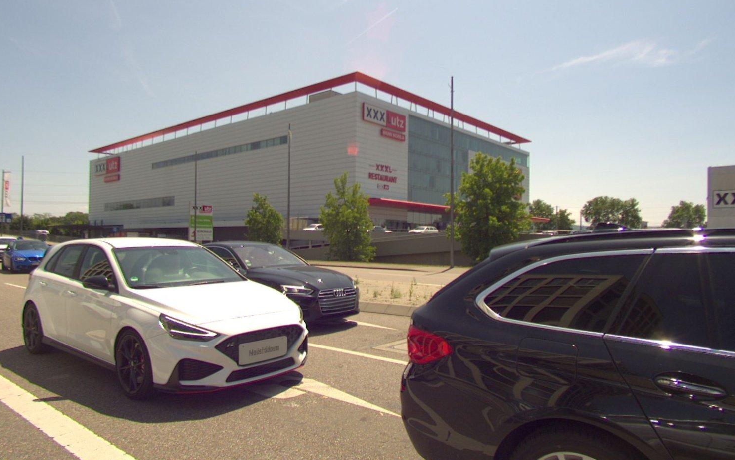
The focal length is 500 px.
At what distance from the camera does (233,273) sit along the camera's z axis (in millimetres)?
5853

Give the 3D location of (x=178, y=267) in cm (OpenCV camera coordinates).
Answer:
(-244, 47, 623)

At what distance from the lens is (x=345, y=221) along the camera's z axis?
41620mm

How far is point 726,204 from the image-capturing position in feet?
103

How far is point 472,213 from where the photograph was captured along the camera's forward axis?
35.3 meters

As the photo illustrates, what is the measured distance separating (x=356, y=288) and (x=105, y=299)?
13.6ft

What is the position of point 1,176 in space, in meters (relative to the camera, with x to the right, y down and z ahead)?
(-54.69, -7.73, 70.31)

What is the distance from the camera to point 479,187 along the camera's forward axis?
114 ft

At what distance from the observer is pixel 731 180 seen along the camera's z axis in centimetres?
3140

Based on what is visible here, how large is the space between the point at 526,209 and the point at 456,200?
475 centimetres

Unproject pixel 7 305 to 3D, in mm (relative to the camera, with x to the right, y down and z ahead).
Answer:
(-7893, 1622, 10311)

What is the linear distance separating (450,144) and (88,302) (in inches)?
1108

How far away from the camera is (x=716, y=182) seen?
104 ft

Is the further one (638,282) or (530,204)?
(530,204)

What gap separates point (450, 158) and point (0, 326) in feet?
86.5

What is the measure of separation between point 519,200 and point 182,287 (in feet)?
103

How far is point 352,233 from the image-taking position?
42518mm

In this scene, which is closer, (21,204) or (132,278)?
(132,278)

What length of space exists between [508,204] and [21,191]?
57.4 m

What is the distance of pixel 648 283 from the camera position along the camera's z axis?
203 cm

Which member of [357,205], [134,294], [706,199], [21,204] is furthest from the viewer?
[21,204]

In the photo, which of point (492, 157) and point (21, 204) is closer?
point (492, 157)

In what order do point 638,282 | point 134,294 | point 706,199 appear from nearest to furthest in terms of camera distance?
point 638,282
point 134,294
point 706,199
